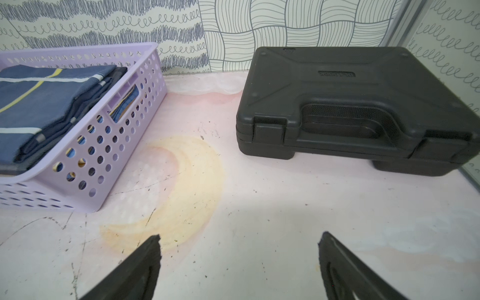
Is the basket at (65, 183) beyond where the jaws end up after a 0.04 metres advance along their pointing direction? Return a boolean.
true

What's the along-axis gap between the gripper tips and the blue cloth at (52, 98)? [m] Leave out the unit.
0.166

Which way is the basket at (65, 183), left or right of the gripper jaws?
left

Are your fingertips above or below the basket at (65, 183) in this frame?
below

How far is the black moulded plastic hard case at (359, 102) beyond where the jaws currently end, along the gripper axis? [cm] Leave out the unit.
12.8

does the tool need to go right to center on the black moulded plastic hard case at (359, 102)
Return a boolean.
true

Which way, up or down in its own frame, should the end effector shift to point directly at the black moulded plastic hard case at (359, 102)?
up

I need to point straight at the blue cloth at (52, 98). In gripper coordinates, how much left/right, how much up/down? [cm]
25.2 left and 4.2 up

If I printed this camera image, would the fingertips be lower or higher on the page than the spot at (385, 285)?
higher

